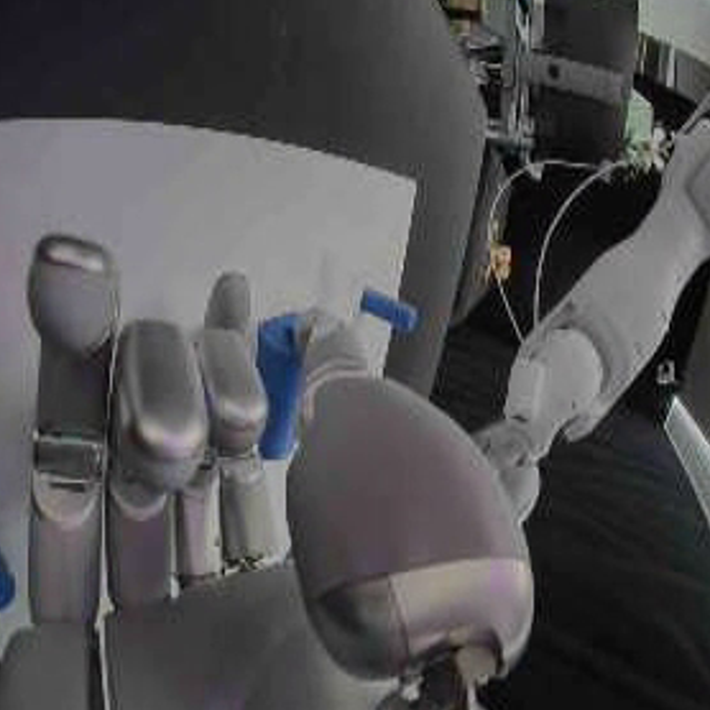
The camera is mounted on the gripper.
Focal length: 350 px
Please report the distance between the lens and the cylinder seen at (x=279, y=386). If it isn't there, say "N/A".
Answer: 0.163 m
